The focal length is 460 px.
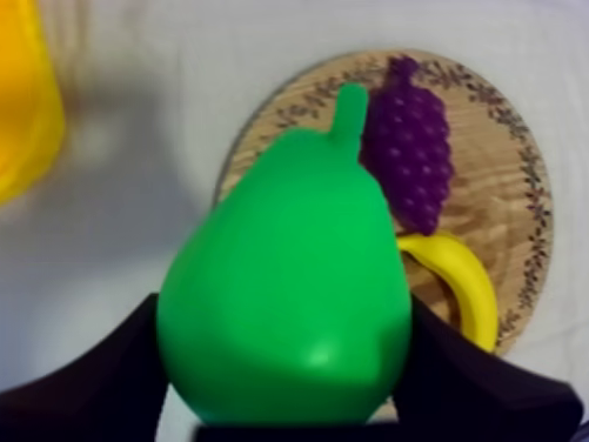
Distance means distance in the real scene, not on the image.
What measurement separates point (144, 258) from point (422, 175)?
0.238m

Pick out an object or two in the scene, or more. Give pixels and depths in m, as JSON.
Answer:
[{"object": "pear", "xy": [281, 294], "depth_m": 0.097}]

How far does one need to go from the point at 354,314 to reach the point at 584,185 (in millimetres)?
477

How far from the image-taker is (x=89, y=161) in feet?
1.156

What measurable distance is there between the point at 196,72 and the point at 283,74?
0.074 meters

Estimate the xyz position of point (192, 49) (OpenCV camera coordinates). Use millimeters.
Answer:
(-86, -146, 360)

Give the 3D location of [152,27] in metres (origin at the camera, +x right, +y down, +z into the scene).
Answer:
(-0.121, -0.167, 0.353)

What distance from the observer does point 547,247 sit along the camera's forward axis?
0.428m

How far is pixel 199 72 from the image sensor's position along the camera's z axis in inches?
14.28

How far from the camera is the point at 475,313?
387 millimetres

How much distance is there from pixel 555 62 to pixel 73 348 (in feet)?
1.873

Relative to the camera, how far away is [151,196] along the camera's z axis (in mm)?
364

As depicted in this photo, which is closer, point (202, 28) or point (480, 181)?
point (202, 28)

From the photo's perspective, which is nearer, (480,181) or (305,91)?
(305,91)

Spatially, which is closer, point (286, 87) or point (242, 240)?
point (242, 240)

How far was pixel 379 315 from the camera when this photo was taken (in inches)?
4.09

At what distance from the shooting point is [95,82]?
1.144 feet

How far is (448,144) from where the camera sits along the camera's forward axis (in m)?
0.361
